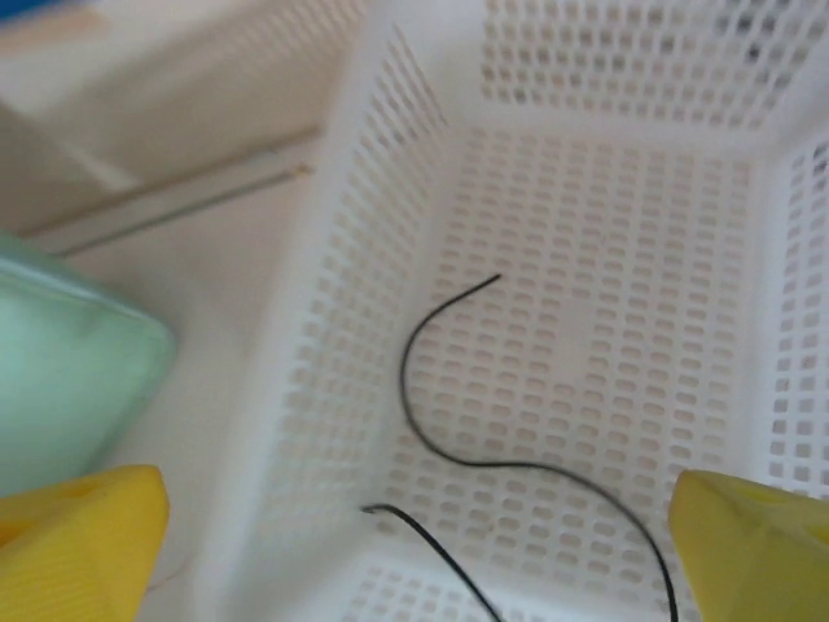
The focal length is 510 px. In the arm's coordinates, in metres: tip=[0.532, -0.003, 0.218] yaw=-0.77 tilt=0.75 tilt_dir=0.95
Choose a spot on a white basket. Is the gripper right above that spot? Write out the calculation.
White basket: pixel (619, 154)
Spot straight below the gripper: (463, 468)
Gap right in the picture ≈ 0.098 m
Gap up in the picture ≈ 0.183 m
Picture right, in the arm's axes = (cos(yaw), sin(yaw)) = (cos(-0.77), sin(-0.77)) = (0.718, -0.696)
Picture up, in the arm's axes = (-sin(yaw), cos(yaw)) = (0.696, 0.718)
Move = gap right × picture right + gap up × picture up = 0.098 × (0.718, -0.696) + 0.183 × (0.696, 0.718) = (0.198, 0.063) m
Goal = tip + move = (0.532, -0.003) + (0.198, 0.063) = (0.730, 0.060) m
Distance to move = √(0.198² + 0.063²) = 0.208 m
Lined up (within 0.02 m)? 0.208 ≥ 0.02, so no
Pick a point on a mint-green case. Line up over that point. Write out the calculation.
Mint-green case: pixel (84, 357)
Spot straight below the gripper: (463, 468)
Gap right in the picture ≈ -0.186 m
Gap up in the picture ≈ 0.051 m
Picture right, in the arm's axes = (cos(yaw), sin(yaw)) = (cos(-0.77), sin(-0.77)) = (0.718, -0.696)
Picture up, in the arm's axes = (-sin(yaw), cos(yaw)) = (0.696, 0.718)
Move = gap right × picture right + gap up × picture up = -0.186 × (0.718, -0.696) + 0.051 × (0.696, 0.718) = (-0.098, 0.166) m
Goal = tip + move = (0.532, -0.003) + (-0.098, 0.166) = (0.434, 0.163) m
Distance to move = √((-0.098)² + 0.166²) = 0.193 m
Already lined up (within 0.02 m)? 0.193 ≥ 0.02, so no
